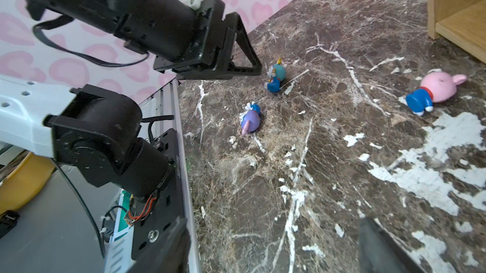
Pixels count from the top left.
Q: If the robot picked up the teal-headed blue toy at (x=277, y=70) and carried it to the pink-headed toy at (x=437, y=89), would that object end up farther from the camera or closer to it than where it started? Format: JSON
A: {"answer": "closer"}
Q: Getting the teal-headed blue toy at (x=277, y=70) to the pink-headed toy at (x=437, y=89) means moving it which way on screen, right or left? Format: JSON
A: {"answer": "right"}
